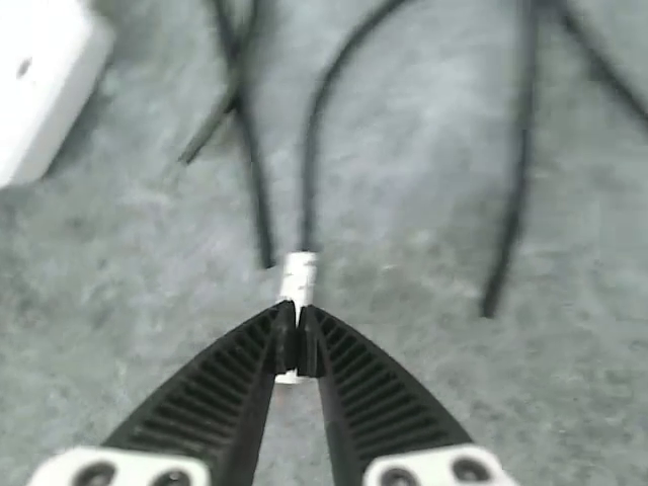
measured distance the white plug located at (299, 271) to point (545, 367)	95 mm
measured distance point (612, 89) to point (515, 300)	75 mm
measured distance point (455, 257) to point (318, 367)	69 mm
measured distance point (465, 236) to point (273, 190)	66 mm
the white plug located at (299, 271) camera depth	157 mm
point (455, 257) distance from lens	155 mm
